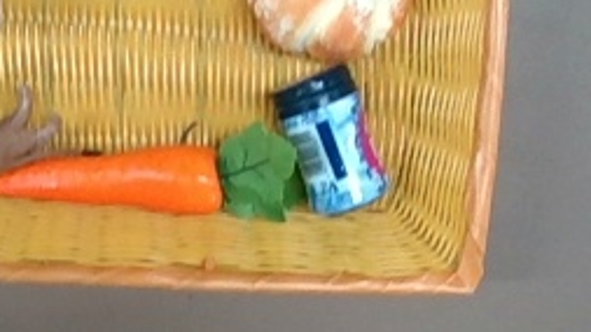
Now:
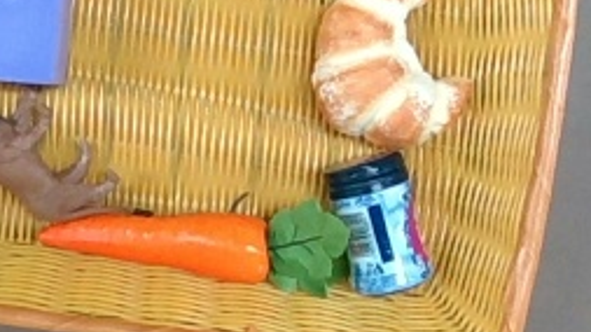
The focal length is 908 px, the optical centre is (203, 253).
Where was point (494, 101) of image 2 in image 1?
[439, 2]
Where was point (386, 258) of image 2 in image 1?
[340, 175]
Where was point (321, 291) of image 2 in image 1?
[279, 215]
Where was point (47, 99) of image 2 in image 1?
out of view
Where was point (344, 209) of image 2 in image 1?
[292, 128]
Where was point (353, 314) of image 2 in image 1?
[314, 236]
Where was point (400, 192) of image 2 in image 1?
[348, 106]
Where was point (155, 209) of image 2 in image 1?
[103, 148]
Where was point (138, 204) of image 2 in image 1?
[86, 145]
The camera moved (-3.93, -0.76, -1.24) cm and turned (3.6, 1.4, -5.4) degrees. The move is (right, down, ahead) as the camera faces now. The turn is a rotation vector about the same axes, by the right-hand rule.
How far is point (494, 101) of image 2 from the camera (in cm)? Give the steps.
Match in image 1: (439, 2)
Lens distortion: small
Corrected for the turn = (439, 2) rotated by (-3.6, -1.4, 5.4) degrees = (432, 85)
Parallax in x = 432 - 494 = -62 px
Pixels from centre = 432 - 203 = 229 px
Depth = (focal length × move right - pixels from centre × move ahead) / parallax = (908 × (-3.93) - 229 × (-1.24)) / (-62) = (-3568.44 - (-283.96)) / (-62) = -3284.48 / (-62) = 53.0 cm
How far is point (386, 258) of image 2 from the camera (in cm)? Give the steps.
Match in image 1: (340, 175)
Lens distortion: small
Corrected for the turn = (340, 175) rotated by (-3.6, -1.4, 5.4) degrees = (321, 244)
Parallax in x = 321 - 386 = -65 px
Pixels from centre = 321 - 203 = 118 px
Depth = (focal length × move right - pixels from centre × move ahead) / parallax = (908 × (-3.93) - 118 × (-1.24)) / (-65) = (-3568.44 - (-146.32)) / (-65) = -3422.12 / (-65) = 52.6 cm
